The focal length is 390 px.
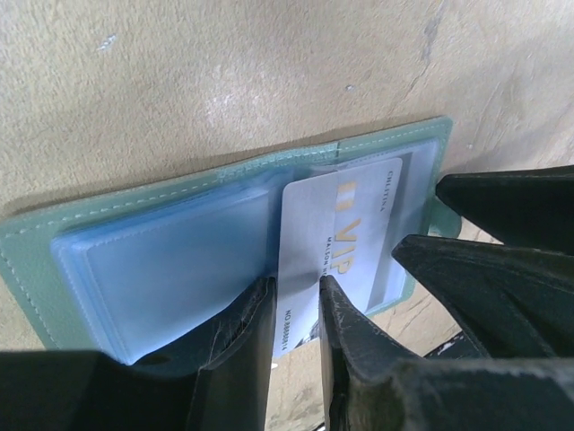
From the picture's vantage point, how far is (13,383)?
0.03 metres

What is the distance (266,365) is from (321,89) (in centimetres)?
8.9

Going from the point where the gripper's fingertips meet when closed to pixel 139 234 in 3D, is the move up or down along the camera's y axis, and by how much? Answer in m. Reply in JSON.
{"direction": "up", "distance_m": 0.021}

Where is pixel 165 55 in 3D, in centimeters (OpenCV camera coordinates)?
(-3.0, -4.0, 9.9)

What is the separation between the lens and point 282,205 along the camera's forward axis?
13.5cm

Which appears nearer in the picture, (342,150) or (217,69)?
(217,69)

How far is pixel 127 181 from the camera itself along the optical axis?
0.366 feet

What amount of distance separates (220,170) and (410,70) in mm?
76

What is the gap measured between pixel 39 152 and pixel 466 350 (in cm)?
31.7

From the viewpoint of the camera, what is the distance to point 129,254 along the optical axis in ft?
0.39

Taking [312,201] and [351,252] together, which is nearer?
[312,201]

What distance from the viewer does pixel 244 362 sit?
82mm

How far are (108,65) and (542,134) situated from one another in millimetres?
206

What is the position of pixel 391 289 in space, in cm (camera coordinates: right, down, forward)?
(5.3, 3.8, 19.2)

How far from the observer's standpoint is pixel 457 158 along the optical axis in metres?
0.17

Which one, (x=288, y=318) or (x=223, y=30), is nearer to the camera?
(x=223, y=30)

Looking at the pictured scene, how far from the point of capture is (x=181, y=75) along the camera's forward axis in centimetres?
10.3

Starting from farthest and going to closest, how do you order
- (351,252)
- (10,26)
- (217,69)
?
(351,252) → (217,69) → (10,26)

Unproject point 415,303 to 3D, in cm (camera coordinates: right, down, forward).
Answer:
(7.9, 5.4, 23.0)

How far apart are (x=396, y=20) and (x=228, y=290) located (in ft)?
0.36

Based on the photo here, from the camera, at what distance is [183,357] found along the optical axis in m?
0.07

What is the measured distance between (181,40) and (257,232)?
6.4 cm

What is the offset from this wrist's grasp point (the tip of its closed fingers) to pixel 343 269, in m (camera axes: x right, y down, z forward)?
(0.020, -0.003, 0.016)

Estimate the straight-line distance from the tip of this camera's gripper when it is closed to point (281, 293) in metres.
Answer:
0.008

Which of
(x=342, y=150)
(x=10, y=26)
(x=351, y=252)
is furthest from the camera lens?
(x=351, y=252)

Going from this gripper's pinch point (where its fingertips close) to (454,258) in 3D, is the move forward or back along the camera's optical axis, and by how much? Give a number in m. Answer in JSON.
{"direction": "back", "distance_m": 0.020}

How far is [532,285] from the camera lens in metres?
0.11
